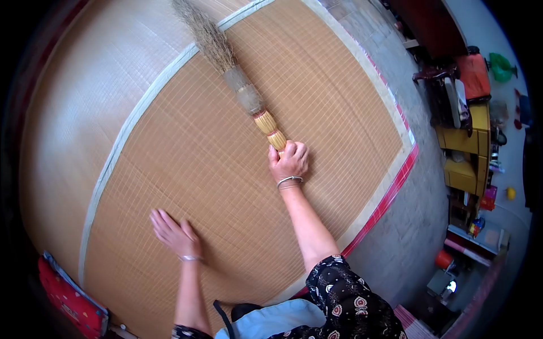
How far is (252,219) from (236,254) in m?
0.121

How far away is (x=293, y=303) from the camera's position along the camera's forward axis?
0.471 metres

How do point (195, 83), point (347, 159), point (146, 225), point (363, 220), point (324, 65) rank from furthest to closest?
point (363, 220)
point (347, 159)
point (324, 65)
point (146, 225)
point (195, 83)

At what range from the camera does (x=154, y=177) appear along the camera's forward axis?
13.82 inches

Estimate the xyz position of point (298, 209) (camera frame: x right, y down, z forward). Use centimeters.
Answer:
(6.4, 9.3, 39.0)

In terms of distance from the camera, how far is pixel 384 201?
1.898ft

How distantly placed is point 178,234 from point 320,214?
40.0cm

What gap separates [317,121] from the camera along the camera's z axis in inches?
17.02

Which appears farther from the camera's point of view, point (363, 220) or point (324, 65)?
point (363, 220)

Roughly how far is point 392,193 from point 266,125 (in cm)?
57.6

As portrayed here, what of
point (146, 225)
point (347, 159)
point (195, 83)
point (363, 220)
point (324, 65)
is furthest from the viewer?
point (363, 220)

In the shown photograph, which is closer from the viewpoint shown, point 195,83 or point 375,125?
point 195,83

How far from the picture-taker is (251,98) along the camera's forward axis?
0.333 m

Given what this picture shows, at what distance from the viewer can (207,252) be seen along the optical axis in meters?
0.421

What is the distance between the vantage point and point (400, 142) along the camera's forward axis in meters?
0.533

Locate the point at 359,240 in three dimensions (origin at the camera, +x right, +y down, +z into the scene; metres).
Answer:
(0.352, 0.286, 0.591)

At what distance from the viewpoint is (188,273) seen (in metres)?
0.331

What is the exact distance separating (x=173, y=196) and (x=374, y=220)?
2.286ft

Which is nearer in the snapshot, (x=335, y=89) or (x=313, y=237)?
(x=313, y=237)

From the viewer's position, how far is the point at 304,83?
1.323 ft

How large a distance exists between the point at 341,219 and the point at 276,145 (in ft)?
1.067

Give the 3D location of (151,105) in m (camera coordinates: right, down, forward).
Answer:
(-0.267, -0.139, 0.304)

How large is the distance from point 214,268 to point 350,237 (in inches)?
18.09
